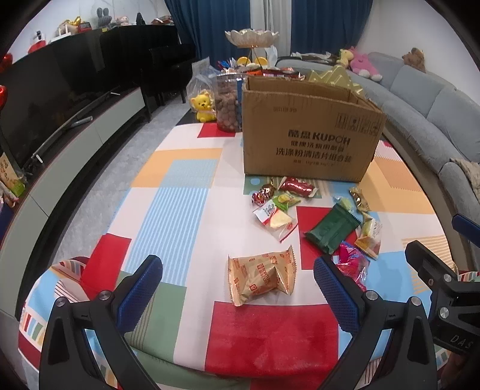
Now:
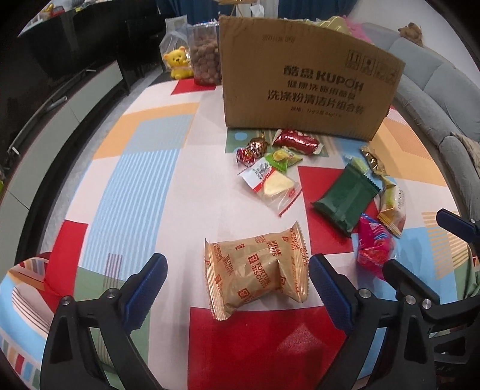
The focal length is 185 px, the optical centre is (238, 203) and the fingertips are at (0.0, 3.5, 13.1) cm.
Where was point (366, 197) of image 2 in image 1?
[347, 228]
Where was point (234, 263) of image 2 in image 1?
[247, 269]
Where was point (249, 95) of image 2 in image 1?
[262, 152]
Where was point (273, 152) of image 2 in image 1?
[278, 196]
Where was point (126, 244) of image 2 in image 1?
[166, 257]
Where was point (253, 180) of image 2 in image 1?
[263, 216]
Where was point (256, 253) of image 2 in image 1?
[262, 263]
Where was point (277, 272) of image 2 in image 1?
[274, 275]
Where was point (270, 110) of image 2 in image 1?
[278, 162]
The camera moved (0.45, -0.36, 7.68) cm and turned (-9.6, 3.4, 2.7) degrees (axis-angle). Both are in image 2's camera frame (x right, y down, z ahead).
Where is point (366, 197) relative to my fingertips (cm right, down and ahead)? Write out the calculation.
Same point in image 1: (347, 228)
Lens distortion: too large to triangulate
Depth by eye ≈ 17.0 cm
Right of the camera ≈ 14.3 cm
Down from the camera ≈ -0.7 cm
From the fingertips = (right, down, depth) - fingertips = (14.3, -0.7, 17.0) - (0.0, 3.5, 13.1) = (14.3, -4.2, 3.9) cm
Would closing now pinch that exact spot? no
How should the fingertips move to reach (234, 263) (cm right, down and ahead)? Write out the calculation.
Same point in image 1: (247, 269)
Lens distortion: too large to triangulate
Depth by eye ≈ 12.4 cm
Right of the camera ≈ -0.3 cm
Down from the camera ≈ 4.2 cm
From the fingertips = (right, down, depth) - fingertips = (-0.3, 4.2, 12.4) - (0.0, 3.5, 13.1) = (-0.3, 0.7, -0.7) cm
Would closing now pinch that exact spot? yes
